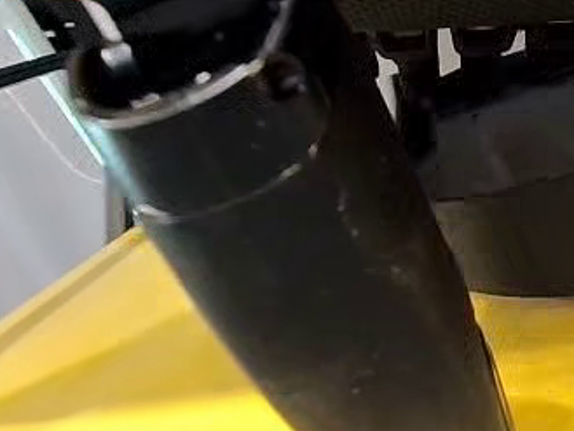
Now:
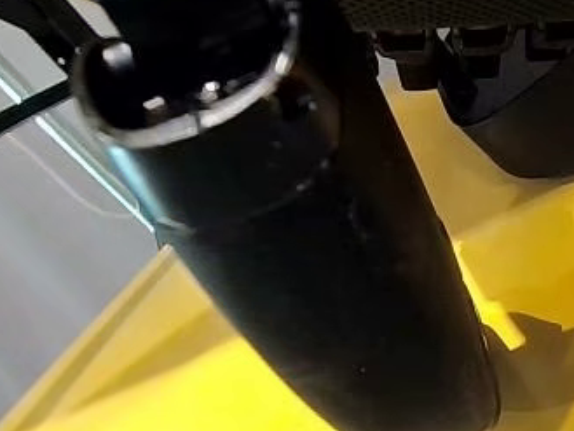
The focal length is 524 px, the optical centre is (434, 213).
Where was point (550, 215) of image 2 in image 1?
hidden
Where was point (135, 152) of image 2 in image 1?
on the gripper
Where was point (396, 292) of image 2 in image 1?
on the gripper
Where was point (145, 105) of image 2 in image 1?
on the gripper
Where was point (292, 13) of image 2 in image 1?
on the gripper
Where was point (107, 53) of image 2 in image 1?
on the gripper
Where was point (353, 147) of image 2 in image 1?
on the gripper
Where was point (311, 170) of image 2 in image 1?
on the gripper
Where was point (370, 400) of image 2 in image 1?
on the gripper
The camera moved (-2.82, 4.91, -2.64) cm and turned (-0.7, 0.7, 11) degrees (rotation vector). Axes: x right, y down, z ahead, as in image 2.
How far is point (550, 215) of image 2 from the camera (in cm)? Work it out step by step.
Match in image 1: hidden, so can't triangulate
Depth ≈ 15.6 cm
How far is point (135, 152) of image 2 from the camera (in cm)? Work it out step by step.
Match in image 1: it moves with the camera, so can't triangulate
Depth ≈ 4.9 cm
